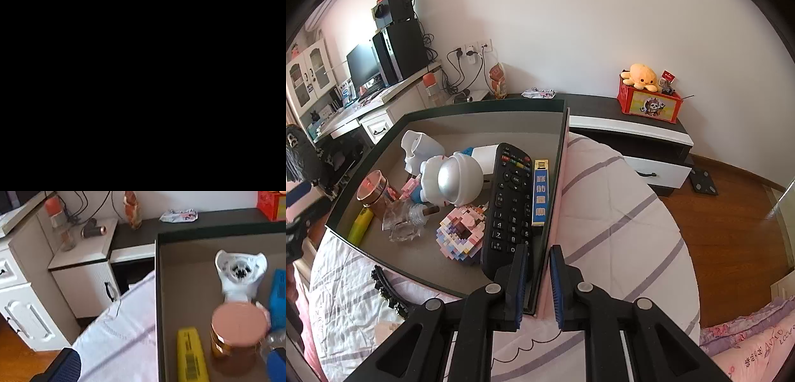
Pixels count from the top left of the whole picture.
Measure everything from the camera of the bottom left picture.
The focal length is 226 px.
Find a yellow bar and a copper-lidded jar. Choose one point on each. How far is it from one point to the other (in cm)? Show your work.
Yellow bar: pixel (193, 369), depth ~ 18.6 cm
Copper-lidded jar: pixel (237, 325), depth ~ 16.9 cm
Gap across the image ~ 5.2 cm
Depth gap = 18.6 - 16.9 = 1.7 cm
Distance = sqrt(gap across the image**2 + depth gap**2) = sqrt(5.2**2 + 1.7**2) = 5.5 cm
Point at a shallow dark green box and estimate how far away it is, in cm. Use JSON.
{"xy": [242, 235], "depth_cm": 30.0}
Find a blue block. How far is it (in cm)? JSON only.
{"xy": [280, 297], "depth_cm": 23.3}
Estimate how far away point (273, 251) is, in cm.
31.7
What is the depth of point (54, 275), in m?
0.961
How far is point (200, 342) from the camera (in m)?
0.212
